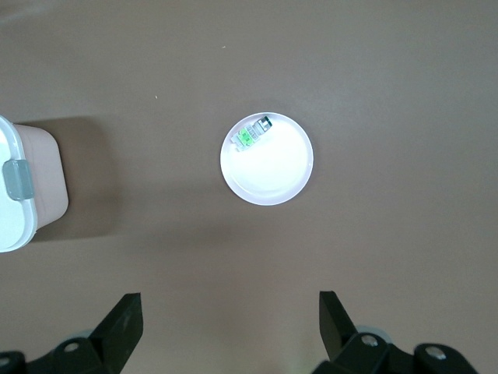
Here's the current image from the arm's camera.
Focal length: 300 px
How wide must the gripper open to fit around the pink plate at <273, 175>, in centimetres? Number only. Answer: 18.6
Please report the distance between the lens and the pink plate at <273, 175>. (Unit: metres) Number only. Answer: 0.618
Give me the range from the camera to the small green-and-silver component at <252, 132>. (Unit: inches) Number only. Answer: 22.9
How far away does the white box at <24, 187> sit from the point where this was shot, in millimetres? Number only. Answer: 488
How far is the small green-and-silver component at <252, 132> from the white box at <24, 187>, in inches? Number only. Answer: 15.7
